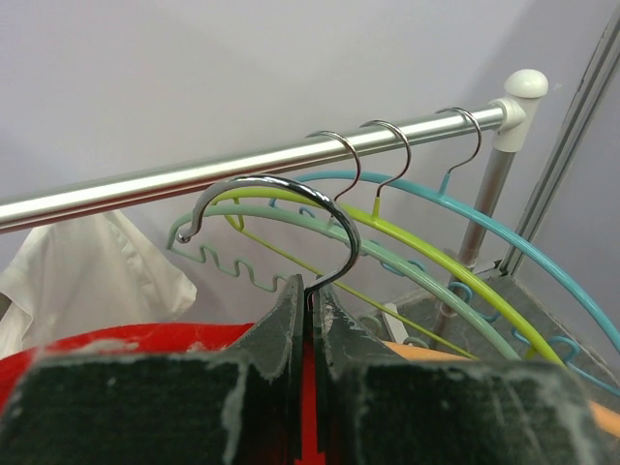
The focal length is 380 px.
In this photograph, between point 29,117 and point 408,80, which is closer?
point 29,117

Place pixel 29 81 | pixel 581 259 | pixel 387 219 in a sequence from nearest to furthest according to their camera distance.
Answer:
pixel 29 81 < pixel 387 219 < pixel 581 259

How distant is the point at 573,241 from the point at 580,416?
90.4cm

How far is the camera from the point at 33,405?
1.22 inches

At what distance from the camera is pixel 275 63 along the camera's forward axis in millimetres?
444

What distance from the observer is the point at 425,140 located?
0.932 feet

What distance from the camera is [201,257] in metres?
0.56

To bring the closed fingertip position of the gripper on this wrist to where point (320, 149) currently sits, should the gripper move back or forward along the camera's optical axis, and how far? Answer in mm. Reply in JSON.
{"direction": "forward", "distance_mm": 106}

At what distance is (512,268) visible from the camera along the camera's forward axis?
3.029 ft

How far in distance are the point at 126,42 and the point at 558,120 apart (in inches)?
28.36

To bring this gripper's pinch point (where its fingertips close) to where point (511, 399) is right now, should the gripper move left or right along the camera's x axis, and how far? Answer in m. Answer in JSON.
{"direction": "right", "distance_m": 0.019}

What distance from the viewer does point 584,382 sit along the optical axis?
69.7 cm

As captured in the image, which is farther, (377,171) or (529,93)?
(377,171)

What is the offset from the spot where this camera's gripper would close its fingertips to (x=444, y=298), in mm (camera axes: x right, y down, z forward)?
(101, 32, 140)

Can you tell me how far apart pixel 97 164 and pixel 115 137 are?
42 millimetres

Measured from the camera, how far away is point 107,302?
388 mm

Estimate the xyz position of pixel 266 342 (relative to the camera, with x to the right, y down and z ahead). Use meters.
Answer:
(-0.011, 0.024, 0.083)

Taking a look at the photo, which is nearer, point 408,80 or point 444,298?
point 444,298

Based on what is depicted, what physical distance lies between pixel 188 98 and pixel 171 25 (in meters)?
0.07

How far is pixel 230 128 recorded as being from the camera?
18.55 inches

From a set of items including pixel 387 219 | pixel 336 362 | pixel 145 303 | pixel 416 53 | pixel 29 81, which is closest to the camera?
pixel 336 362

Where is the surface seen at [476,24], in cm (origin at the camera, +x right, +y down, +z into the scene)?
(22.0, -28.5, 51.4)

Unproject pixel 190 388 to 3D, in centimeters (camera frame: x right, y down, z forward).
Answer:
(-1.1, 1.3, 3.2)

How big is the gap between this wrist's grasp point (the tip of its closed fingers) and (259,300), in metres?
0.54

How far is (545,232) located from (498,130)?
641 mm

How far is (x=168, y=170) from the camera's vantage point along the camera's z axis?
0.23 meters
